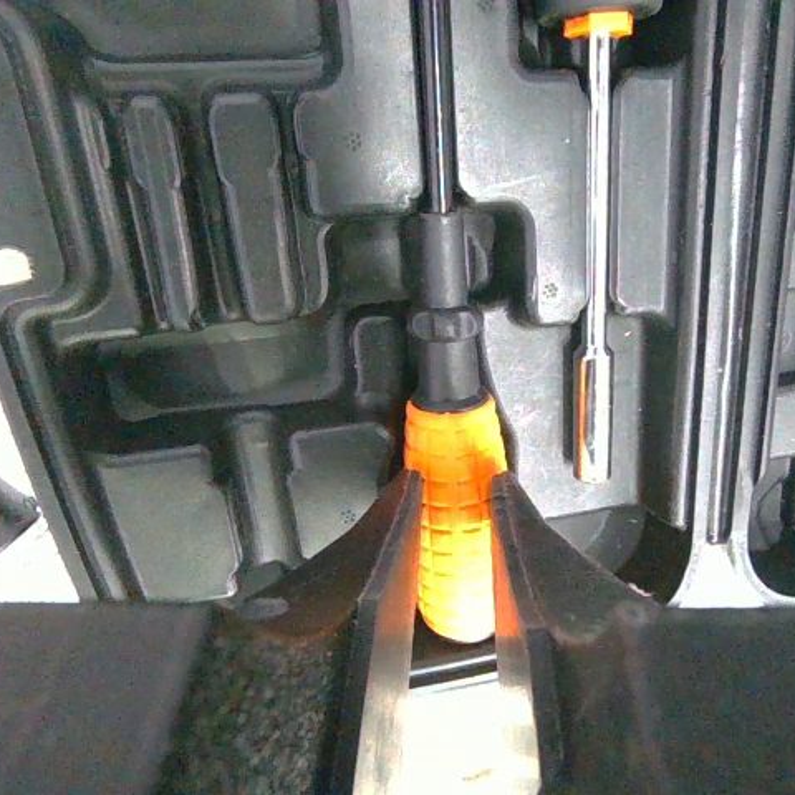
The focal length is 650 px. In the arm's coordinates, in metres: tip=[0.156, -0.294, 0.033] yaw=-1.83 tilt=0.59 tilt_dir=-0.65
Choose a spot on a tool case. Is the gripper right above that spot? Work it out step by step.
Tool case: pixel (197, 166)
Where the gripper would land: (452, 486)
Error right in the picture ≈ -0.048 m
Error up in the picture ≈ 0.070 m
Picture right, in the arm's axes = (cos(yaw), sin(yaw)) = (cos(-1.83), sin(-1.83)) = (-0.256, -0.967)
Picture up, in the arm's axes = (-sin(yaw), cos(yaw)) = (0.967, -0.256)
Move = error right × picture right + error up × picture up = -0.048 × (-0.256, -0.967) + 0.070 × (0.967, -0.256) = (0.080, 0.028) m
Target = tip + move = (0.156, -0.294) + (0.080, 0.028) = (0.236, -0.266) m
Length of the move = √(0.080² + 0.028²) = 0.085 m
Lined up (within 0.02 m)? 0.085 ≥ 0.02, so no
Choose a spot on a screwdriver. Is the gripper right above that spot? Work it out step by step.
Screwdriver: pixel (588, 25)
Where the gripper would land: (452, 486)
Error right in the picture ≈ 0.026 m
Error up in the picture ≈ 0.096 m
Picture right, in the arm's axes = (cos(yaw), sin(yaw)) = (cos(-1.83), sin(-1.83)) = (-0.256, -0.967)
Picture up, in the arm's axes = (-sin(yaw), cos(yaw)) = (0.967, -0.256)
Move = error right × picture right + error up × picture up = 0.026 × (-0.256, -0.967) + 0.096 × (0.967, -0.256) = (0.086, -0.050) m
Target = tip + move = (0.156, -0.294) + (0.086, -0.050) = (0.242, -0.344) m
Length of the move = √(0.086² + (-0.050)²) = 0.099 m
Lined up (within 0.02 m)? 0.099 ≥ 0.02, so no
